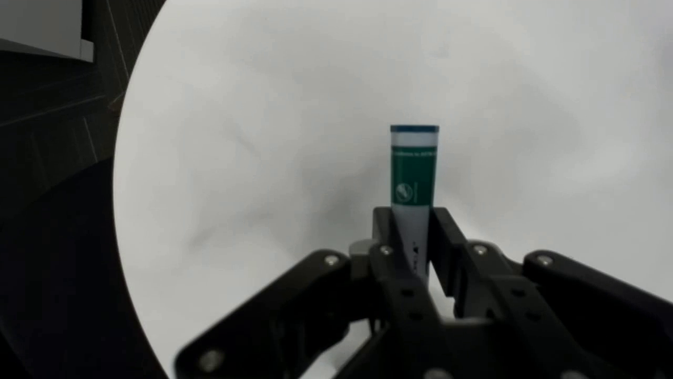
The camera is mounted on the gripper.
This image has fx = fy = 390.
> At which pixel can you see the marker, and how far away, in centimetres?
(413, 173), 15.8 centimetres
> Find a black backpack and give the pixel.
no black backpack in view
